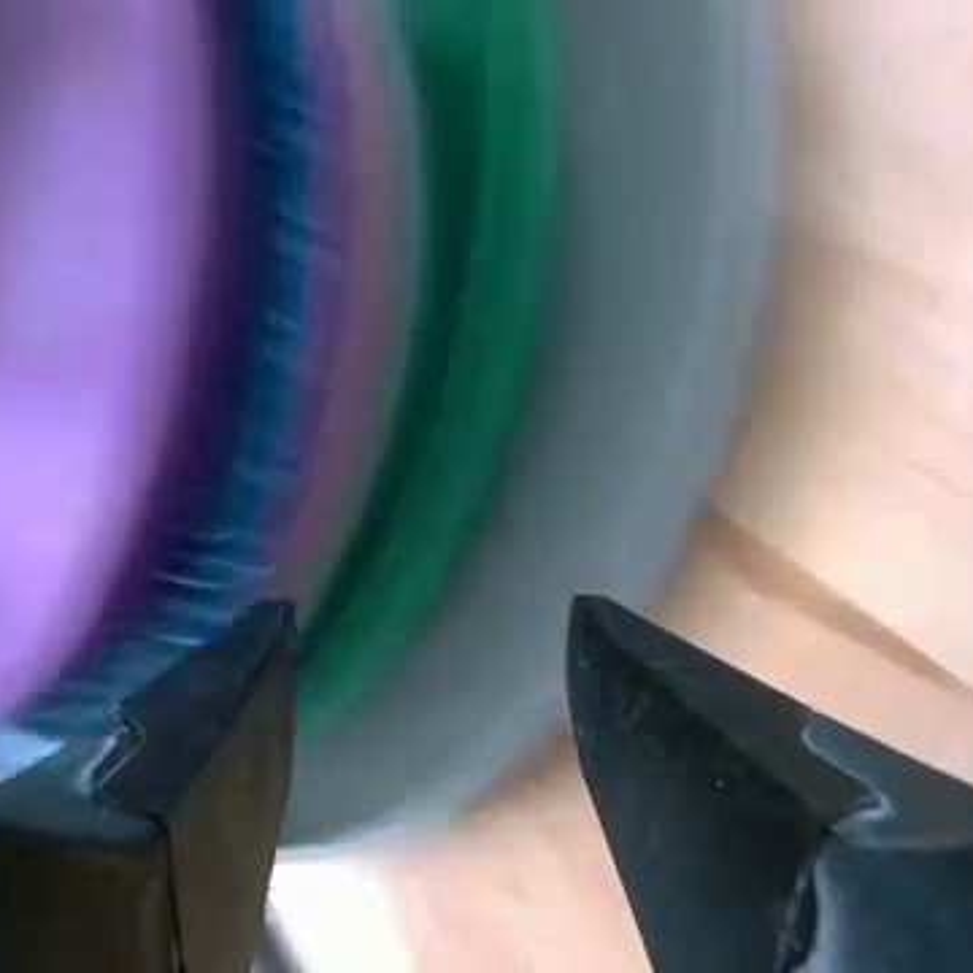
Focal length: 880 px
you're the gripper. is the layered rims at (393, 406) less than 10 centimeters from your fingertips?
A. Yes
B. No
A. Yes
